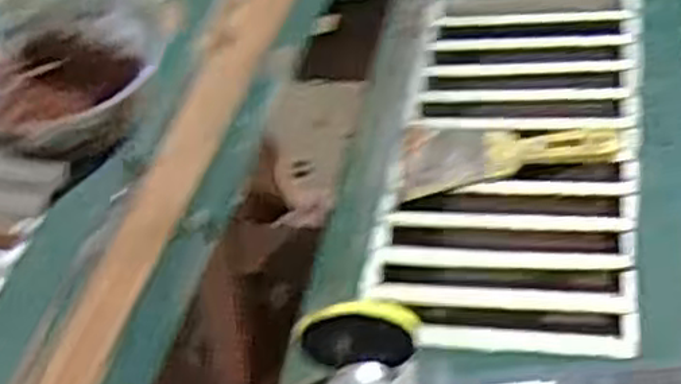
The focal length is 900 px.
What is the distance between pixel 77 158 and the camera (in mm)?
841

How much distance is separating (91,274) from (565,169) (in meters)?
0.429

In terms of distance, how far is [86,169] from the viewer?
0.861m

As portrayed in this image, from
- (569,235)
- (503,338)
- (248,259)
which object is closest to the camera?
(503,338)

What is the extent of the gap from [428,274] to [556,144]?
179 mm

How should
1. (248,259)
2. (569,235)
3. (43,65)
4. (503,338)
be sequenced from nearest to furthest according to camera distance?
(503,338)
(569,235)
(43,65)
(248,259)

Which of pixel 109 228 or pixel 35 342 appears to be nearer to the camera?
pixel 35 342

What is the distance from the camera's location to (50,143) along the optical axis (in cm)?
79.3

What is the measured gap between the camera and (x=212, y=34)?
101.1cm

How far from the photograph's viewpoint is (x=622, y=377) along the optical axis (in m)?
0.588

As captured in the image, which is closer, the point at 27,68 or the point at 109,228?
the point at 109,228

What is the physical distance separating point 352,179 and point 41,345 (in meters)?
0.307

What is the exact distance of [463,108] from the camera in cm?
89.3

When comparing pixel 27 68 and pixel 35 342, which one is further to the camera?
pixel 27 68

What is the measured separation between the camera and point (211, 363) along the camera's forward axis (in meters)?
1.602

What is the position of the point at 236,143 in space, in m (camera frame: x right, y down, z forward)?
(-0.111, -0.052, 0.976)

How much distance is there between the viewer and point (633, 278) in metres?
0.711

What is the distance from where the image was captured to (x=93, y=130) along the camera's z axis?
0.790 m

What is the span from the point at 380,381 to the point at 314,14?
72.0cm

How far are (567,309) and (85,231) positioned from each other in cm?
41.2

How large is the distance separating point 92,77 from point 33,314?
28.5 cm

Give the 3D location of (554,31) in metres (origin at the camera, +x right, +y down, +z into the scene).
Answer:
(0.230, -0.172, 0.961)

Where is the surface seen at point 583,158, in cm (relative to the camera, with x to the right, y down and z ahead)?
(22.2, -3.1, 81.2)
